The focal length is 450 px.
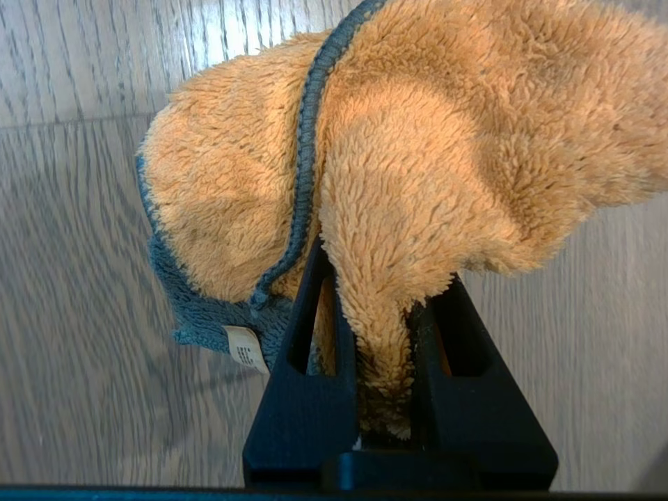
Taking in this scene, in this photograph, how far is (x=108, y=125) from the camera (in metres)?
0.254

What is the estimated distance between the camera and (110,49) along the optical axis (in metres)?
0.248

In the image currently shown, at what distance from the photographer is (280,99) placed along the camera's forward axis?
12.5 centimetres

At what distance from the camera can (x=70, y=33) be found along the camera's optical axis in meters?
0.242

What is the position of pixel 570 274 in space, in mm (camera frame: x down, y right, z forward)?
(19, 184, 345)

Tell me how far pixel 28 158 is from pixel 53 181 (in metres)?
0.018

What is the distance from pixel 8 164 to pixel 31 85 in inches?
1.81

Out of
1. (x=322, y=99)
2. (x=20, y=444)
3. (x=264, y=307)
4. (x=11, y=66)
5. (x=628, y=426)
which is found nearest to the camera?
(x=322, y=99)

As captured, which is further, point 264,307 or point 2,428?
point 2,428

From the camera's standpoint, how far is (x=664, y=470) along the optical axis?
16.23 inches

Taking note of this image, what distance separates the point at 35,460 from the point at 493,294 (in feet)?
1.078

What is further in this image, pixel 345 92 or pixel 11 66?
pixel 11 66

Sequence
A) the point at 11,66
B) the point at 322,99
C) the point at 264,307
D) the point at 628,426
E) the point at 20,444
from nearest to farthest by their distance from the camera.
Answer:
the point at 322,99, the point at 264,307, the point at 11,66, the point at 20,444, the point at 628,426

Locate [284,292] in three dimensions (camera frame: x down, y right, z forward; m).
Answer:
(0.013, -0.016, 0.136)

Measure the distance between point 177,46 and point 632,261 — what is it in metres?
0.373

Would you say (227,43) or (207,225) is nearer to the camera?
(207,225)

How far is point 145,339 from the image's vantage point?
27.9 cm

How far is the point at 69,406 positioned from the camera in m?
0.276

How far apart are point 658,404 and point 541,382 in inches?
5.26

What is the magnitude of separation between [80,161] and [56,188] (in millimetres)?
21

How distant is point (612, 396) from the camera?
37.9cm

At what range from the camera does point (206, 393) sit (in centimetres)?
29.4

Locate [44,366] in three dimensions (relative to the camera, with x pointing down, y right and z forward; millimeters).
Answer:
(71, -178, 268)
